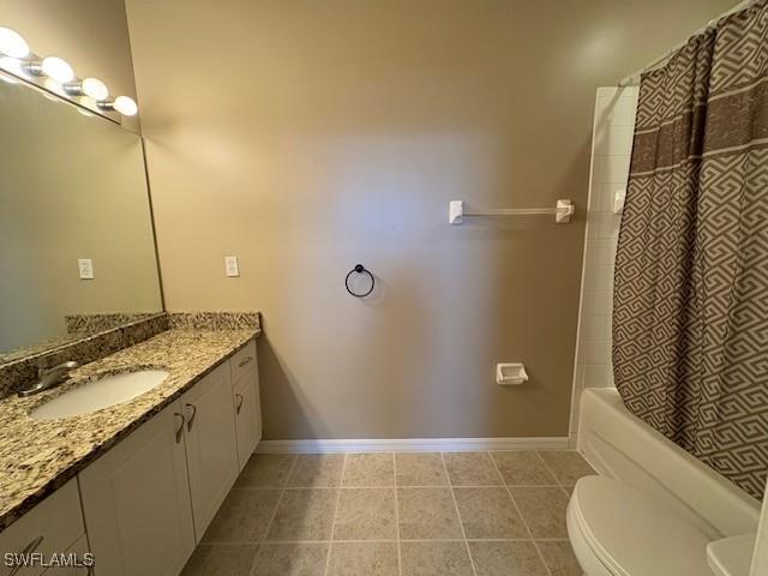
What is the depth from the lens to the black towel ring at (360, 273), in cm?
169.8
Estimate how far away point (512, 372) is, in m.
1.761
